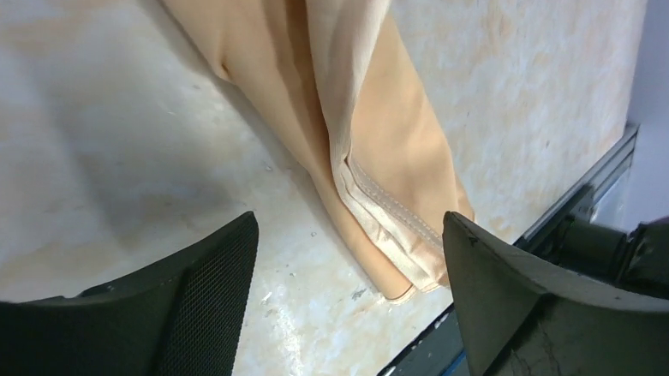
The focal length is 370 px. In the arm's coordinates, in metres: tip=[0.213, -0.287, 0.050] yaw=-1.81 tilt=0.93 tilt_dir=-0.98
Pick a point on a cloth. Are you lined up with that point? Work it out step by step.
Cloth: at (289, 28)
Going straight down, the gripper lands at: (296, 199)
Error right in the image: about -0.008 m
Error up in the image: about 0.075 m
Image right, in the arm's axes = (cos(yaw), sin(yaw)) = (cos(-1.81), sin(-1.81)) = (-0.237, -0.972)
Image up, in the arm's axes = (-sin(yaw), cos(yaw)) = (0.972, -0.237)
Move = error right * image right + error up * image up = -0.008 * (-0.237, -0.972) + 0.075 * (0.972, -0.237) = (0.075, -0.010) m
New position = tip + move = (0.213, -0.287) + (0.075, -0.010) = (0.288, -0.297) m
Distance to move = sqrt(0.075^2 + (-0.010)^2) = 0.076 m
Lined up (within 0.02 m)? 0.076 >= 0.02, so no
